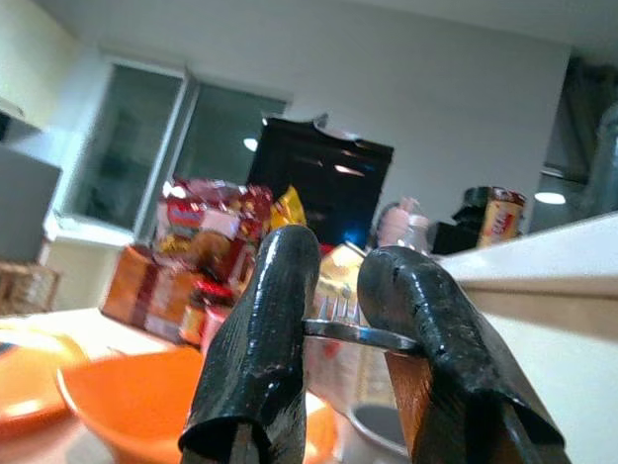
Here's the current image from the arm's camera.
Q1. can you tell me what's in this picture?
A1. two black gripper fingers hold something metal in front of a cluttered counter with orange dishes, snack packages and bottles, with a window and a pale wall behind.

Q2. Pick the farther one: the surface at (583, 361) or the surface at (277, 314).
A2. the surface at (583, 361)

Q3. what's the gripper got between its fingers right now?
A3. a metal fork

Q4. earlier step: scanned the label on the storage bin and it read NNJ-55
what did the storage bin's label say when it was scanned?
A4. the bin's label read NNJ-55.

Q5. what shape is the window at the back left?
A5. rectangular

